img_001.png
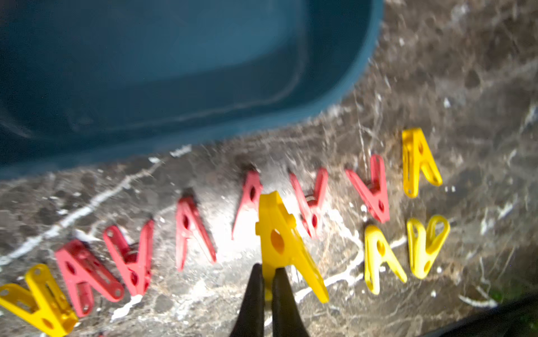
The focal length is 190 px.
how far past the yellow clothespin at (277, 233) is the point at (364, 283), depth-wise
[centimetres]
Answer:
About 11 cm
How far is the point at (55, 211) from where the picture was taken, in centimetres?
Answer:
About 14 cm
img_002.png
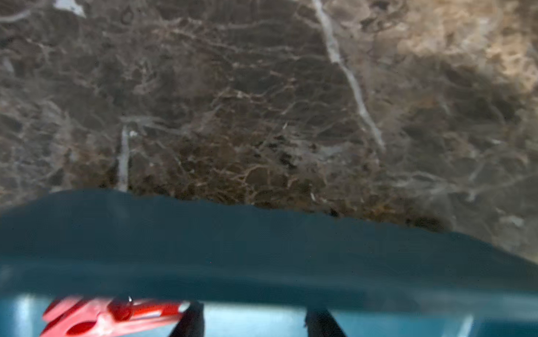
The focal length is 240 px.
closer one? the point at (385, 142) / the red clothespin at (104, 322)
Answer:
The red clothespin at (104, 322)
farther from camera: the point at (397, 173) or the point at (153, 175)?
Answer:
The point at (397, 173)
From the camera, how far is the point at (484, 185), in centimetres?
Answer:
About 13 cm
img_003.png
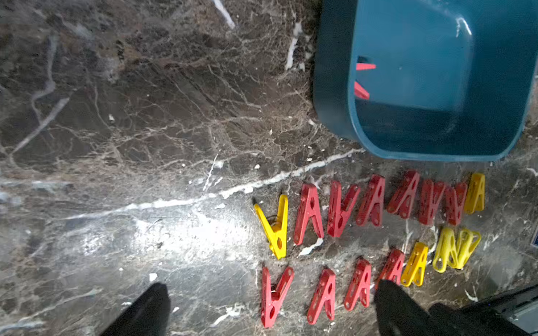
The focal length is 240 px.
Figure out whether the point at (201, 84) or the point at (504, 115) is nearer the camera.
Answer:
The point at (201, 84)
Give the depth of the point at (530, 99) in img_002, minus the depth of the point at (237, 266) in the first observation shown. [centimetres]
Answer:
-5 cm
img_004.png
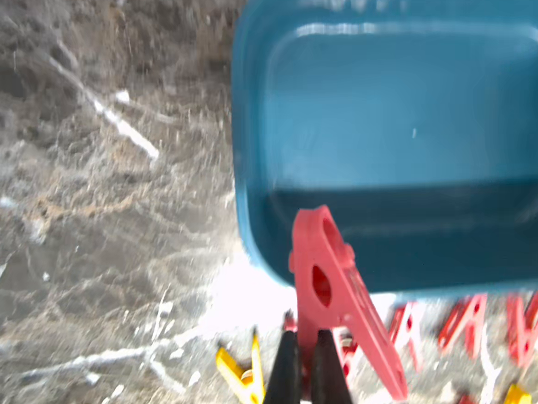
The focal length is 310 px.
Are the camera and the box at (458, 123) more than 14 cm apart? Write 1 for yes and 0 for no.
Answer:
1
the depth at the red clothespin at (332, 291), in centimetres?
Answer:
About 8 cm
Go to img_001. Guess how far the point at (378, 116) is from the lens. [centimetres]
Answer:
About 16 cm
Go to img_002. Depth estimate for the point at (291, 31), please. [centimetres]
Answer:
About 9 cm
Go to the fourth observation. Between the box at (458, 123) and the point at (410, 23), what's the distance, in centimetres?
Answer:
About 7 cm
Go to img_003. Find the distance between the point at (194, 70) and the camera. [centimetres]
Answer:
About 18 cm
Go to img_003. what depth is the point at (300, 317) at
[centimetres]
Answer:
About 28 cm
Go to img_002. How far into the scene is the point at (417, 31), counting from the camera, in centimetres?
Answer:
About 10 cm
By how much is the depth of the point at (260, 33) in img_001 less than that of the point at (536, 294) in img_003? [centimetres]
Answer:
40 cm
